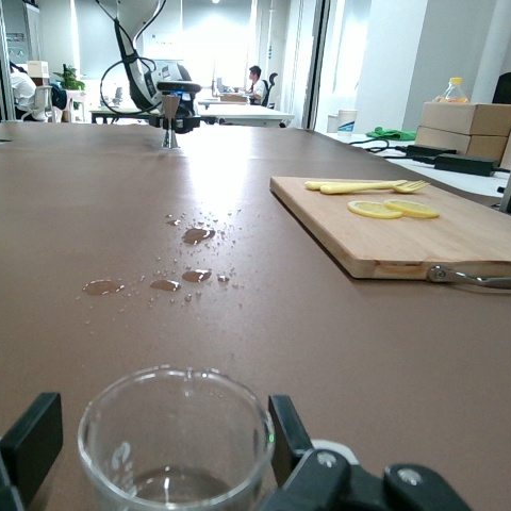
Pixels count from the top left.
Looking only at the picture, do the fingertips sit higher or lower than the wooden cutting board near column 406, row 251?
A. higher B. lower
B.
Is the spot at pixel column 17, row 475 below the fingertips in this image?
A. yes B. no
A.
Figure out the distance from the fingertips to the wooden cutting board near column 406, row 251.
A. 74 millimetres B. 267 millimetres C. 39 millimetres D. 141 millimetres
B.
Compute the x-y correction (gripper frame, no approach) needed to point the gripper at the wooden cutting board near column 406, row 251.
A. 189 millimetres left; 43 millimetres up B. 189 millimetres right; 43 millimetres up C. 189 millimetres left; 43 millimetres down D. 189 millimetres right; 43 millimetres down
B.
